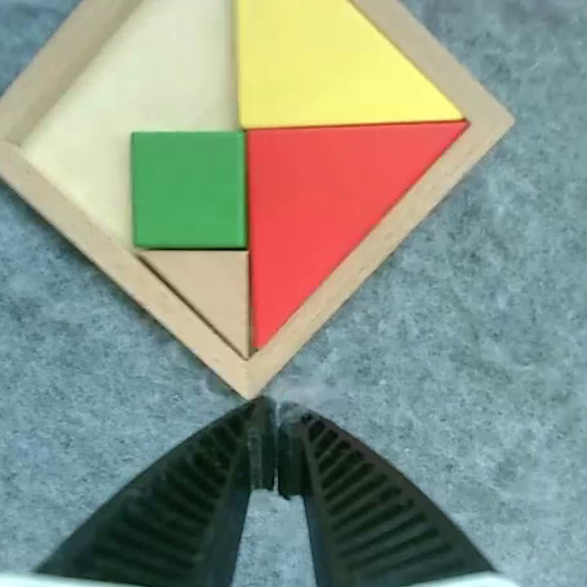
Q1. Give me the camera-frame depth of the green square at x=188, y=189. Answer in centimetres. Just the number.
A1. 17.7

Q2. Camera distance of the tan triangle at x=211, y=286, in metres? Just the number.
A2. 0.183

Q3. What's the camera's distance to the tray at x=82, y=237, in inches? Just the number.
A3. 7.1

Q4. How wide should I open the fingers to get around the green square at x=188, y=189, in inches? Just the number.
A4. 1.4

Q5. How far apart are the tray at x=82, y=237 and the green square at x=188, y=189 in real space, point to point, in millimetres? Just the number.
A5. 37

